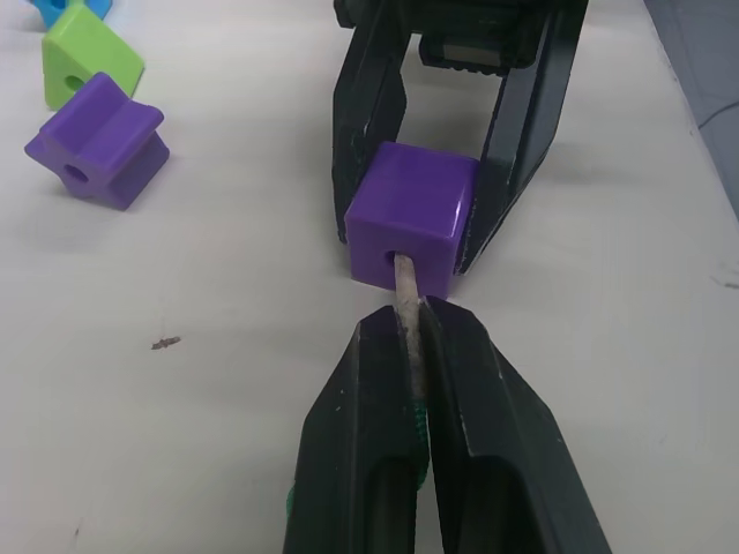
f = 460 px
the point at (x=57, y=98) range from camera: 6.8 inches
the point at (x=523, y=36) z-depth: 4.7 inches
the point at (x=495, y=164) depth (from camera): 4.3 inches
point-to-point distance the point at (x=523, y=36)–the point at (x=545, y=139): 1.2 inches
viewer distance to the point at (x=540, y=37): 4.5 inches
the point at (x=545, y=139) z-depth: 4.4 inches
